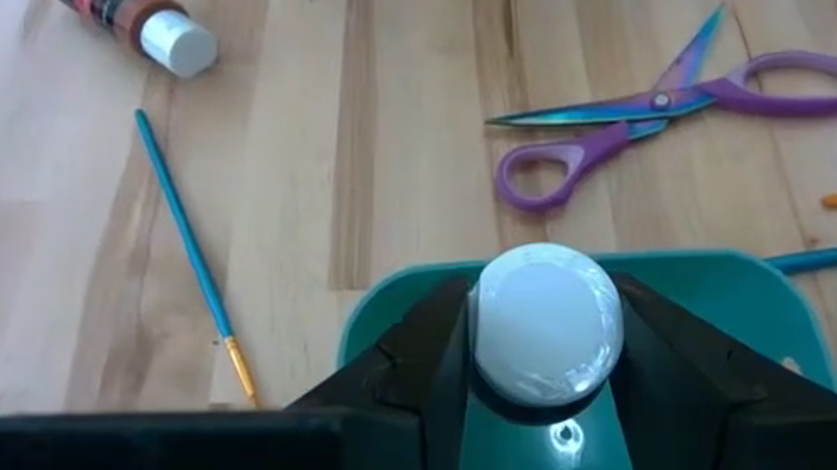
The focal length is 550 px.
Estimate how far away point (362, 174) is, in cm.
26.4
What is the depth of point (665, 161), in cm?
27.4
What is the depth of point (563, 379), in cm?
8.6
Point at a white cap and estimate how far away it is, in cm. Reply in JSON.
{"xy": [547, 372], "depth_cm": 8.6}
